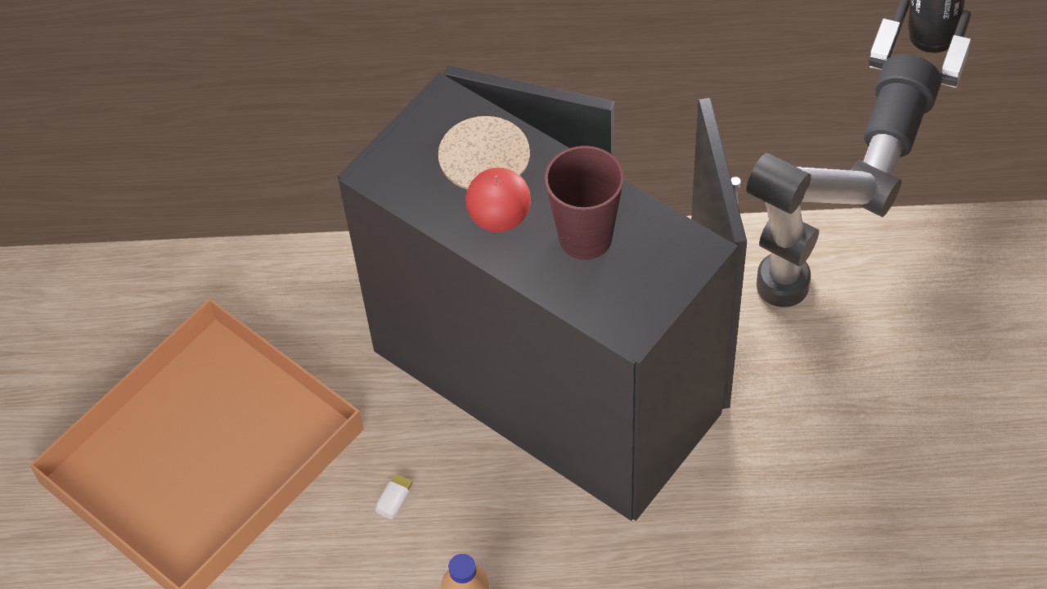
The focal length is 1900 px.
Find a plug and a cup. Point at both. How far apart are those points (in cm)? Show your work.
Plug: at (393, 496), depth ≈ 230.1 cm
Cup: at (584, 188), depth ≈ 204.0 cm
Gap across the image ≈ 42.2 cm
Depth gap = 230.1 - 204.0 = 26.1 cm
Total distance = √(gap across the image² + depth gap²) = √(42.2² + 26.1²) = 49.6 cm
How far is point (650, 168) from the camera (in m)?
3.735
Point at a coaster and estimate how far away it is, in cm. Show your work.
Pixel: (482, 149)
Opposite edges: (439, 161), (526, 138)
Span in pixels = √((526 - 439)² + (161 - 138)²) = 90 px
True span ≈ 10.0 cm
Depth = focal length × true span / span in pixels = 1900 × 10.0 / 90 = 211.1 cm
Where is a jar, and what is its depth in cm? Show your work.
Pixel: (933, 23)
Opposite edges: (908, 26), (956, 26)
Span in pixels = 956 - 908 = 48 px
True span ≈ 6.2 cm
Depth = focal length × true span / span in pixels = 1900 × 6.2 / 48 = 245.4 cm
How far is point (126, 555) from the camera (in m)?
2.288
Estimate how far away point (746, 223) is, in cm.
251.7
